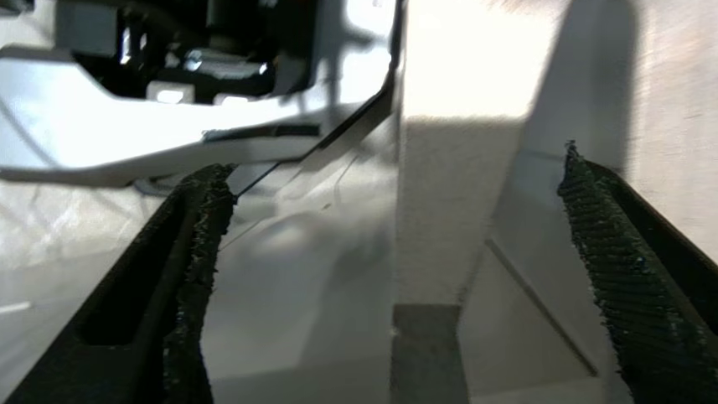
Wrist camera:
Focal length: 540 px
the spot at pixel (470, 19) z-depth ... 11 cm
farther from viewpoint the spot at pixel (438, 15) vs the spot at pixel (99, 104) ... the spot at pixel (99, 104)
sensor-to-spot at pixel (40, 219) distance ... 92 cm
3D dist the spot at pixel (99, 104) to the spot at pixel (470, 19) ... 67 cm
range the spot at pixel (40, 219) to the spot at pixel (438, 15) ... 99 cm
